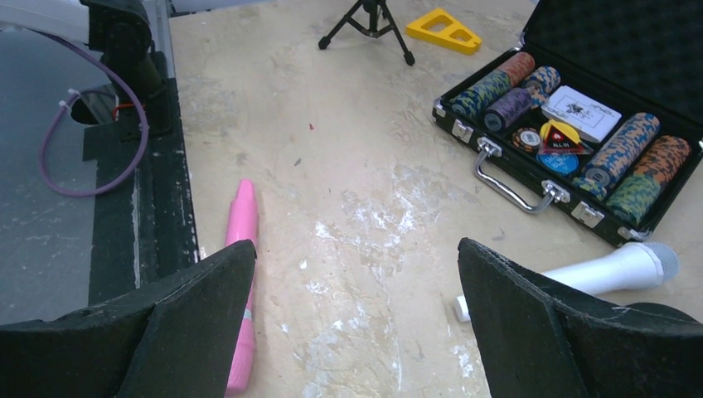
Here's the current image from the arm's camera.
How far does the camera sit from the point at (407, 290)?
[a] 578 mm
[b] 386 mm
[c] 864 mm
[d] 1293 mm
b
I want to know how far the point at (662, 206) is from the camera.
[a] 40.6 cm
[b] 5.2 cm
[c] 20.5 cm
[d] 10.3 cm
a
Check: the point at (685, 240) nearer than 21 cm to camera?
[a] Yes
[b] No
b
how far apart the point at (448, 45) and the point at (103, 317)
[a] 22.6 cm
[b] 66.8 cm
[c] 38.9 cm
b
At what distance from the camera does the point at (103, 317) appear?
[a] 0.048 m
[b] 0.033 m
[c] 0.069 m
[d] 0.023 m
c
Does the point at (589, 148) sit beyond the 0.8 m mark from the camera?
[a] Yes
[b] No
b
